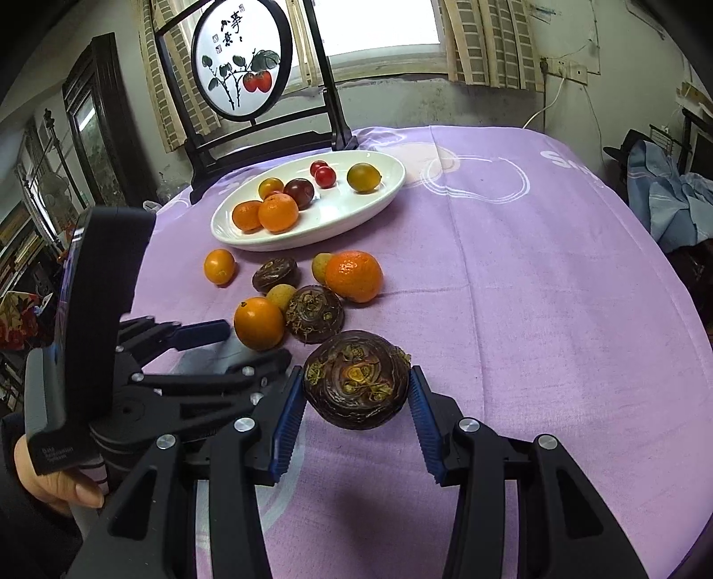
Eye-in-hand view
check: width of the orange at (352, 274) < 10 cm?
Yes
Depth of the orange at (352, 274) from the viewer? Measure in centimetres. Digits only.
19.2
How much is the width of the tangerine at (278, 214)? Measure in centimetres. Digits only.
4.4
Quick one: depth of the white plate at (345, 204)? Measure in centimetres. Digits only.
31.6
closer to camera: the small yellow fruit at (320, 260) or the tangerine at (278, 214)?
small yellow fruit
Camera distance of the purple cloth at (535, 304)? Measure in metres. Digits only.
0.174
